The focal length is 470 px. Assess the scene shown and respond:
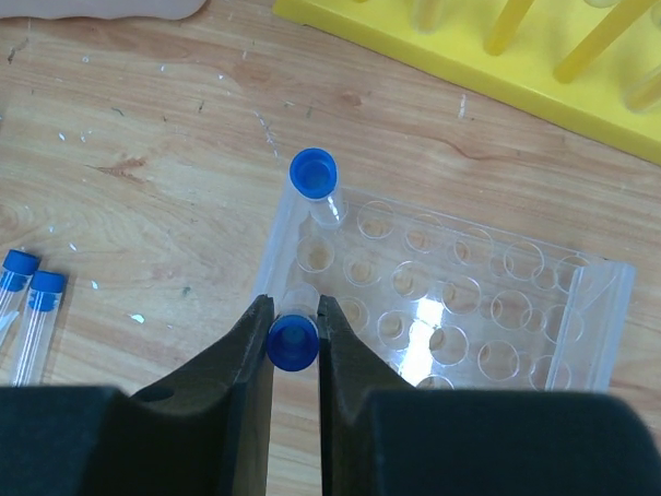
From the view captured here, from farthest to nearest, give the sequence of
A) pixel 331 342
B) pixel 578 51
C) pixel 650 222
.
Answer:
1. pixel 650 222
2. pixel 578 51
3. pixel 331 342

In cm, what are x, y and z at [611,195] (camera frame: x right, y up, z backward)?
(12.4, 2.3, -21.0)

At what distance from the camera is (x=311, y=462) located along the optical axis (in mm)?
202

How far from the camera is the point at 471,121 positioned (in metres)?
0.216

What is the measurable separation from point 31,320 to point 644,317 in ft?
0.895

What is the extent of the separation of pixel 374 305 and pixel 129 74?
6.34 inches

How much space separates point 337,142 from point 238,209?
0.055 meters

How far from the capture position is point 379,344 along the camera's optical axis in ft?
0.666

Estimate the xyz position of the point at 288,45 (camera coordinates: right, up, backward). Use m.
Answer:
(-0.020, 0.097, -0.223)

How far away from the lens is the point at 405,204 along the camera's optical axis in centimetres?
21.3

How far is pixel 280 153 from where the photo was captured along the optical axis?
0.714ft

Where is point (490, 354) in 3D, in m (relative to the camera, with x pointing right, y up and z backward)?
(0.068, -0.046, -0.203)

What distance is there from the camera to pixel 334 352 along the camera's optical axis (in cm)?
9.6

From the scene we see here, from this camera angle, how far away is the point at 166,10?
8.83 inches

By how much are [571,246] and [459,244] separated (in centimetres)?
4.9

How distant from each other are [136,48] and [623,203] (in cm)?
23.8

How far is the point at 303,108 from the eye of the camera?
8.65 inches

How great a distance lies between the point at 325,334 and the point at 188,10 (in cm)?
19.1

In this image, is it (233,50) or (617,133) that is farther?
(233,50)

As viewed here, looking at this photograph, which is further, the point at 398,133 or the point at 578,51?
the point at 398,133

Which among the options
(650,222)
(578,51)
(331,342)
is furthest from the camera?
(650,222)

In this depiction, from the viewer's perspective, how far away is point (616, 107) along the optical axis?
20.0 cm

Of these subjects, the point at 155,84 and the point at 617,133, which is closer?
the point at 617,133
